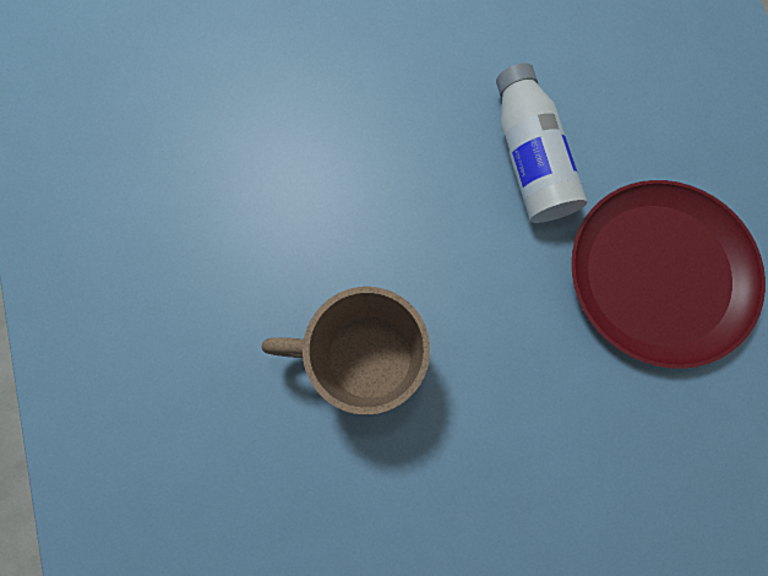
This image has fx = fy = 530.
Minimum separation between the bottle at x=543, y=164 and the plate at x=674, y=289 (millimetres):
6
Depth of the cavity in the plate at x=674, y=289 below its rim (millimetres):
12
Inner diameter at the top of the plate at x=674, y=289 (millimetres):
138
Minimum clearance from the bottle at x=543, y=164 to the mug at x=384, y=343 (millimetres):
119
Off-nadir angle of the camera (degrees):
11
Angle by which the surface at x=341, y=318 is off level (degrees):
83
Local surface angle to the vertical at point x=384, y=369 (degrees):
90
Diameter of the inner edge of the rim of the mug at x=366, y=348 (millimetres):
70
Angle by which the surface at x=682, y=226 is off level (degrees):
0
